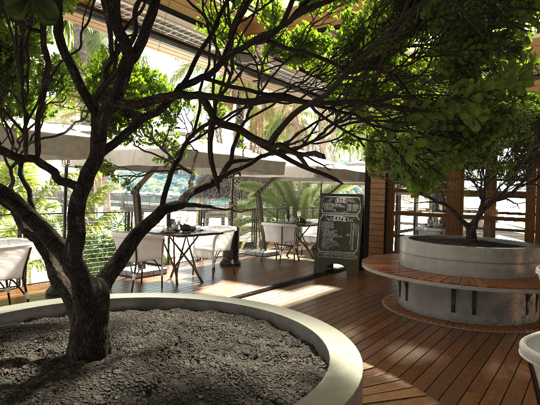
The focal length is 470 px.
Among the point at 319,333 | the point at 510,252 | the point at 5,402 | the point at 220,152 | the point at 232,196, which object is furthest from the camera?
the point at 232,196

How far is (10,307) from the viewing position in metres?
2.04

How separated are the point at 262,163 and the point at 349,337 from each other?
10.2ft

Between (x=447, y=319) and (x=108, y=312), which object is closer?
(x=108, y=312)

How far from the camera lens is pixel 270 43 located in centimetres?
117

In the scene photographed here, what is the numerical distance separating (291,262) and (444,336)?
474 cm

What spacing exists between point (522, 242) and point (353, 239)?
277 cm

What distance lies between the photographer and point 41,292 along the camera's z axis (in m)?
6.04

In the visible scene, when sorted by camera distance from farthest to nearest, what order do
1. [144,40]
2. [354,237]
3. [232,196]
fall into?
[232,196] → [354,237] → [144,40]

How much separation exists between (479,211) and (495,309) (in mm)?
1078

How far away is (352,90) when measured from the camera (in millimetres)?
2117

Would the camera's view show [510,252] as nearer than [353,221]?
Yes

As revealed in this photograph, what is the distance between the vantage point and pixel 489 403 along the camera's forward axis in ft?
10.4

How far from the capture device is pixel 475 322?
5075 mm

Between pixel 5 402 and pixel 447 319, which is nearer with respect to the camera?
pixel 5 402

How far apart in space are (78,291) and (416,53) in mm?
1486

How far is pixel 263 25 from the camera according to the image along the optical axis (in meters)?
4.98

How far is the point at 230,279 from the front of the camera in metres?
7.28

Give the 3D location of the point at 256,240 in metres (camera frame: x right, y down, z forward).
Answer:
(-0.32, 1.07, 10.69)

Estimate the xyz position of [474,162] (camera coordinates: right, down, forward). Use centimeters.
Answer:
(199, -31, 454)

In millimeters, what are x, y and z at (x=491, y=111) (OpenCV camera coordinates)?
(603, -224, 1275)

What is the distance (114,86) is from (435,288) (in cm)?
499

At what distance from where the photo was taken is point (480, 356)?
4.09 metres
